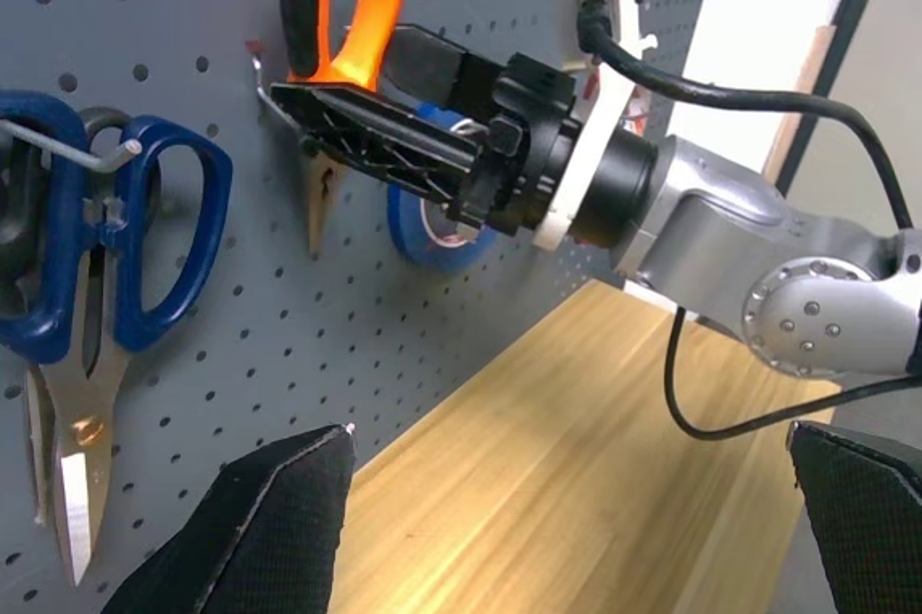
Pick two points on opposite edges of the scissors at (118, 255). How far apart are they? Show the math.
Actual size ≈ 13.9 cm
Opposite edges: (43, 496), (161, 119)
Size in pixels = √((161 - 43)² + (496 - 119)²) = 395 px
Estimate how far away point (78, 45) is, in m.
0.19
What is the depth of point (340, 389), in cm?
39.4
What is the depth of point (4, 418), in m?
0.22
